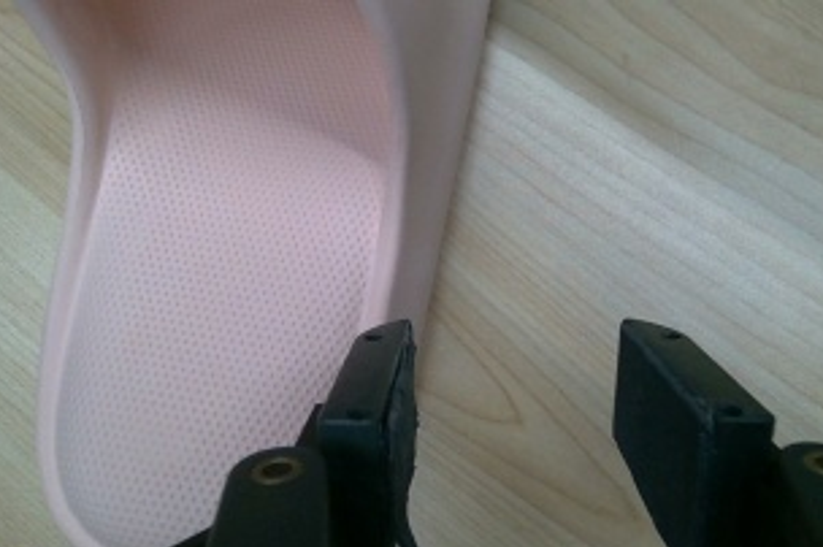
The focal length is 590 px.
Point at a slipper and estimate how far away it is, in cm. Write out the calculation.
Position in the image: (272, 112)
Opposite edges: (55, 285), (429, 285)
Span in pixels = 429 - 55 = 374 px
Physical span: about 9.0 cm
Depth = focal length * physical span / span in pixels = 590 * 9.0 / 374 = 14.2 cm
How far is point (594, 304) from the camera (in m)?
0.163
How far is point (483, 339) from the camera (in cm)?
16.2
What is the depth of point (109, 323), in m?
0.137
